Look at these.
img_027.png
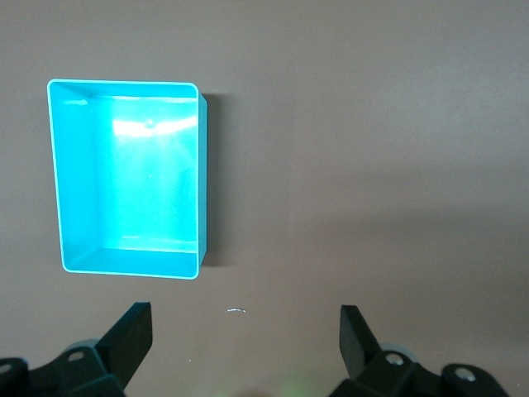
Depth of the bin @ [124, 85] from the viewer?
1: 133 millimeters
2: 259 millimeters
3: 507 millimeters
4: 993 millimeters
3

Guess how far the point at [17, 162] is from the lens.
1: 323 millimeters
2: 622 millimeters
2

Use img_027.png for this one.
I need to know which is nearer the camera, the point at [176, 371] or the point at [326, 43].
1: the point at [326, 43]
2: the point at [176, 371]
1

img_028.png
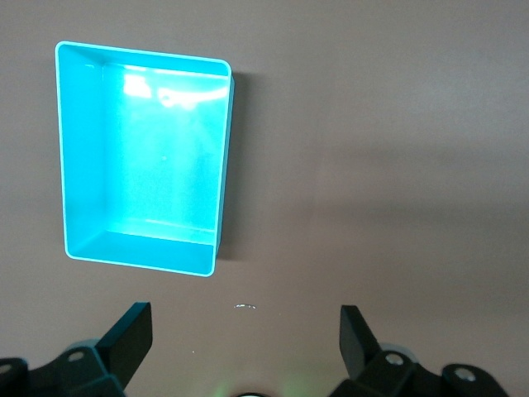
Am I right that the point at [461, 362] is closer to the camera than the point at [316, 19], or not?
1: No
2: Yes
1

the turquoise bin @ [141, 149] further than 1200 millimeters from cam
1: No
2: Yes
1

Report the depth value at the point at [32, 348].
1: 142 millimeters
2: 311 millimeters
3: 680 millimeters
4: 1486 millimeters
3

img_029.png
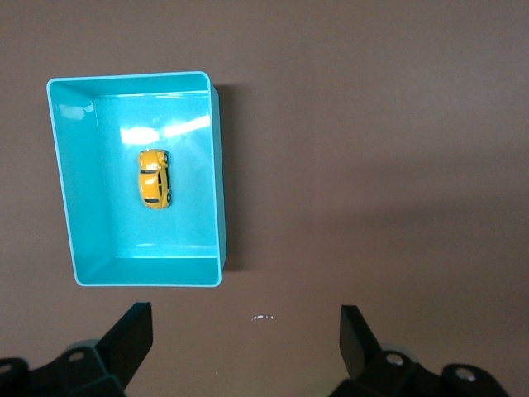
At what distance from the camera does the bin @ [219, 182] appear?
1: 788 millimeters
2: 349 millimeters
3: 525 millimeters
3

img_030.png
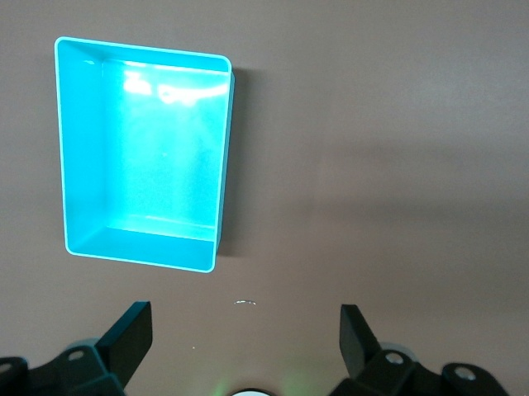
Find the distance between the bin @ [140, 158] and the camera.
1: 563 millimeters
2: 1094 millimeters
1

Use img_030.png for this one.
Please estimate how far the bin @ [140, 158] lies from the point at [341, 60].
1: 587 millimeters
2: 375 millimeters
2

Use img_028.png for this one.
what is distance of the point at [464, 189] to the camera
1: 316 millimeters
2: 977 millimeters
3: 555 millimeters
3

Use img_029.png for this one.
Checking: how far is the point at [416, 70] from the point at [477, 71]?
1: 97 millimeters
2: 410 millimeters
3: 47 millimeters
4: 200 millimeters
1

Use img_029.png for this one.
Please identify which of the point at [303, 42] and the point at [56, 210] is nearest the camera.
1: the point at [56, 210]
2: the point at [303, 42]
2

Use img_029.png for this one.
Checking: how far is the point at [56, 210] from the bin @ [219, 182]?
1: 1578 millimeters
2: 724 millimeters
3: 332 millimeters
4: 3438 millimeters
3

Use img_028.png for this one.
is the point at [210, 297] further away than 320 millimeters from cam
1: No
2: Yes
2

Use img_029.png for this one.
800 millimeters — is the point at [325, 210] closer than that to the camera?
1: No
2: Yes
2

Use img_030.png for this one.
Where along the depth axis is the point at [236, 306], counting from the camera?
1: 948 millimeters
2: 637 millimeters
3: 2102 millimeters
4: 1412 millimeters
2

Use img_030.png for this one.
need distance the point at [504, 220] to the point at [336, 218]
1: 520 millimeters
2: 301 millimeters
2

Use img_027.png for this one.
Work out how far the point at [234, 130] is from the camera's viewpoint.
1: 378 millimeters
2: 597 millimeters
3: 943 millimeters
2

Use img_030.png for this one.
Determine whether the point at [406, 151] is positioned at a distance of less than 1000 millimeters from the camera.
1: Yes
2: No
1

